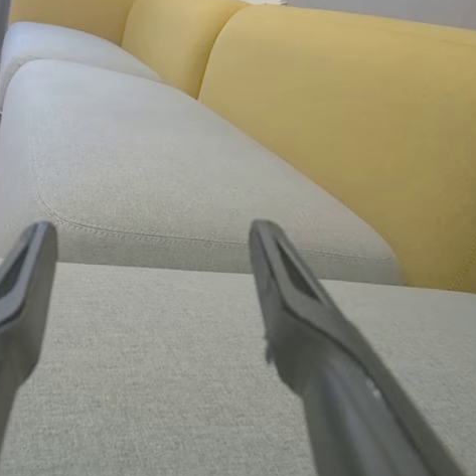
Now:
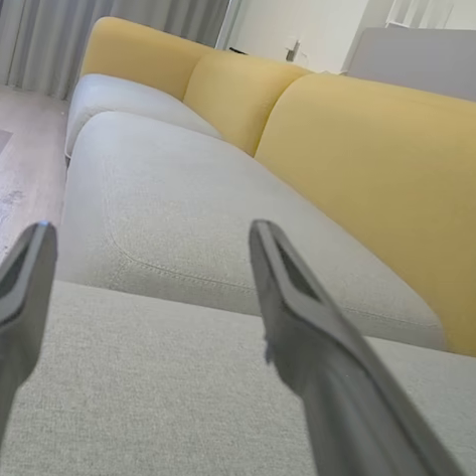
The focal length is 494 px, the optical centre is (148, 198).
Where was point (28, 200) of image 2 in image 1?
out of view
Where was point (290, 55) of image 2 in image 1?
out of view
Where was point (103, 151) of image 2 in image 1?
[31, 102]
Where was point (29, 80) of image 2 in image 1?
out of view
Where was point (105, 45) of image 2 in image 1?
out of view
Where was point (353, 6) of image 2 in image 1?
out of view
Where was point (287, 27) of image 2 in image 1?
out of view
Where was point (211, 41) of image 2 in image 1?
out of view
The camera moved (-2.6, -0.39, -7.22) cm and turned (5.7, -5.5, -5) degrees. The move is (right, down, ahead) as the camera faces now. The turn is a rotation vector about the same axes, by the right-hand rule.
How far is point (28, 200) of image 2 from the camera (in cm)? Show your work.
Match in image 1: out of view, so can't triangulate
Depth ≈ 158.9 cm
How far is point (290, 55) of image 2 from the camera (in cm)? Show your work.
Match in image 1: out of view, so can't triangulate
Depth ≈ 235.5 cm
